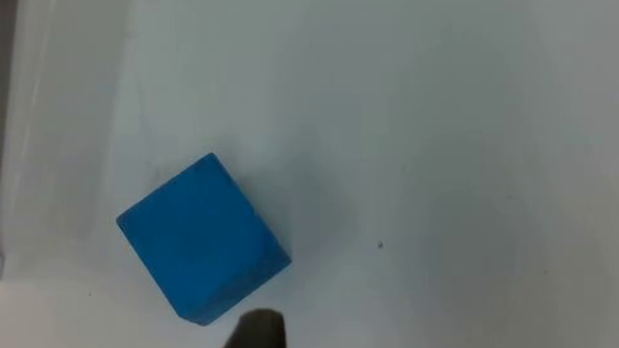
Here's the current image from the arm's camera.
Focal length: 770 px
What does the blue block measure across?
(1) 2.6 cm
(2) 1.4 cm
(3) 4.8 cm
3
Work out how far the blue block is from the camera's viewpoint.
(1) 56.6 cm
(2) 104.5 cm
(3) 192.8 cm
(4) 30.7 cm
4
